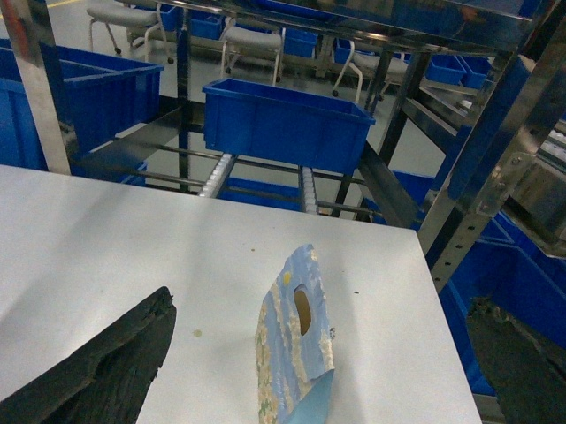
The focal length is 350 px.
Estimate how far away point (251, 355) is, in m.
0.385
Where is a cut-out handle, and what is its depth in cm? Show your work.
Position in the image: (302, 300)
Endpoints: (299, 288), (307, 330)
Size in pixels = √((307 − 299)² + (330 − 288)²) = 43 px
True size ≈ 3.6 cm
Depth = focal length × true size ÷ size in pixels = 350 × 3.6 ÷ 43 = 29.3 cm
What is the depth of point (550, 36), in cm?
43.1
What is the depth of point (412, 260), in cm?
56.2
